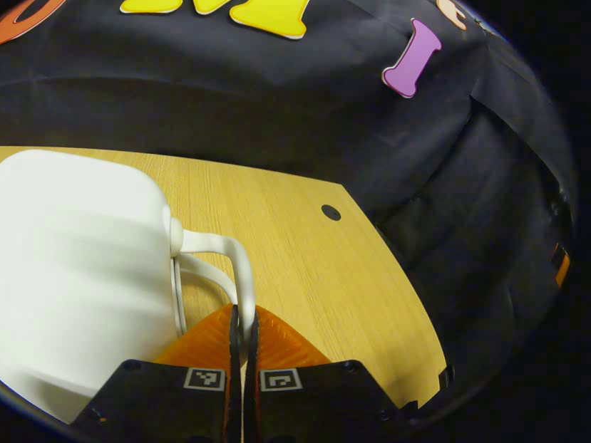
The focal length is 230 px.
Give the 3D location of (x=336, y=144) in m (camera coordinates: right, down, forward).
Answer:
(0.101, -0.201, 0.494)

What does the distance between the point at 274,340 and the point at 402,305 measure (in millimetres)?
443

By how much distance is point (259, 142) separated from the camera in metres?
0.425

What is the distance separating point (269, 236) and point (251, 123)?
240 millimetres

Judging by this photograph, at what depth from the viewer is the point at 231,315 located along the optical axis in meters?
0.123

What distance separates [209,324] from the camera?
0.108 metres

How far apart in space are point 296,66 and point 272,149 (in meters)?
0.206

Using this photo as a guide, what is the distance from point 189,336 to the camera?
9.1 centimetres

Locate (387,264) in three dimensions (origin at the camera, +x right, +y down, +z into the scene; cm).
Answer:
(22.6, 11.7, 50.7)

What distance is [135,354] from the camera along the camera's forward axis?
0.264 feet

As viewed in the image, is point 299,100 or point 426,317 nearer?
point 299,100

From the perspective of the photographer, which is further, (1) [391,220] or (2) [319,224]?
(1) [391,220]

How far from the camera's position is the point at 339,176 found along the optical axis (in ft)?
1.940

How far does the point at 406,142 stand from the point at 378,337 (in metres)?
0.536

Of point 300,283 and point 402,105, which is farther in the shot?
point 402,105

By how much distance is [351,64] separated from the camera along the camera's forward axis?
0.330 metres

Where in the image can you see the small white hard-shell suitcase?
[58, 274]

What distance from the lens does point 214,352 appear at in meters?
0.081
